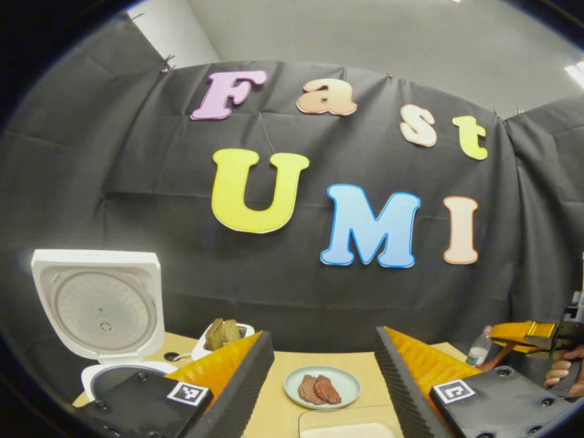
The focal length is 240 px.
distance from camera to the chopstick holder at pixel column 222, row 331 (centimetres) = 50
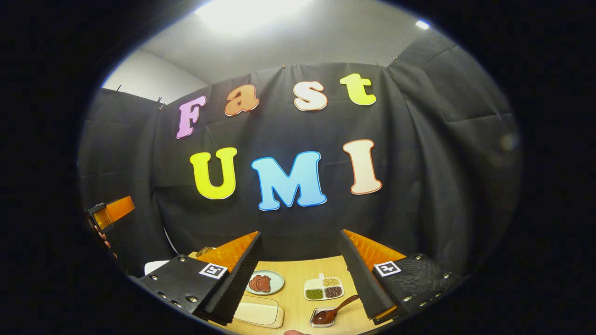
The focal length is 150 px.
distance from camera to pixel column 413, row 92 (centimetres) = 64
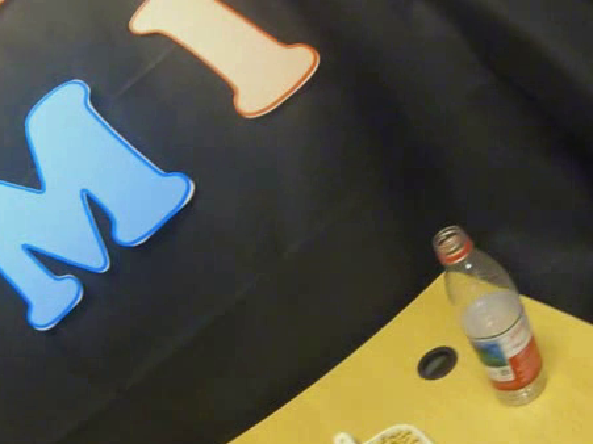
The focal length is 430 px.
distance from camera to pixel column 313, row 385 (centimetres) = 60
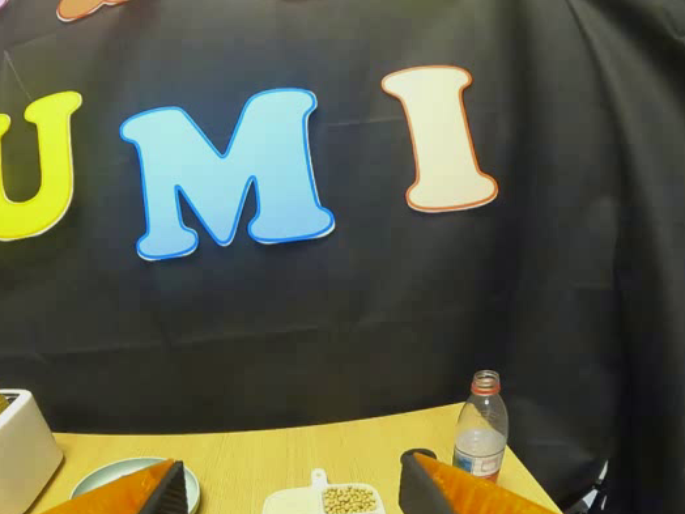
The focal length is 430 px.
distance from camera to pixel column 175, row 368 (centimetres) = 70
